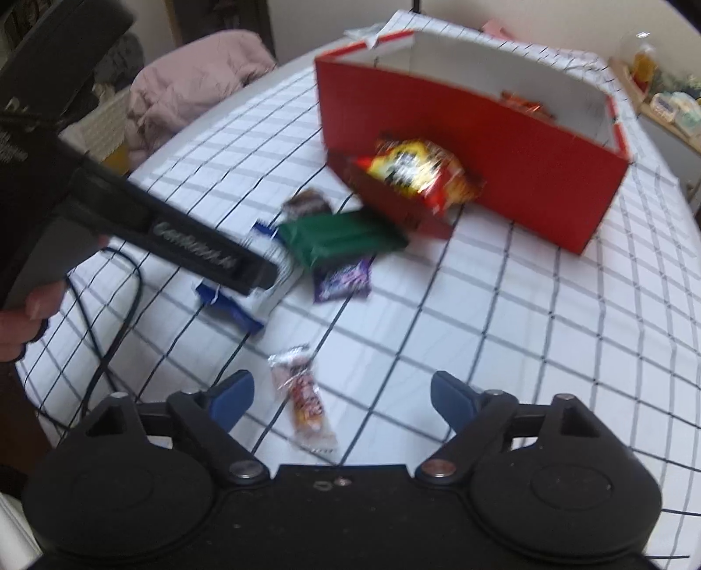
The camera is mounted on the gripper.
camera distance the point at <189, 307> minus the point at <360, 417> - 5 cm
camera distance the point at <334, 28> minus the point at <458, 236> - 66 cm
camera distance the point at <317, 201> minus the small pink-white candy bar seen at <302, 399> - 7 cm
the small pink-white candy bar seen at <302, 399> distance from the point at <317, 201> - 15 cm
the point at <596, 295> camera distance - 21 cm
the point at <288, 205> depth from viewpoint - 25 cm
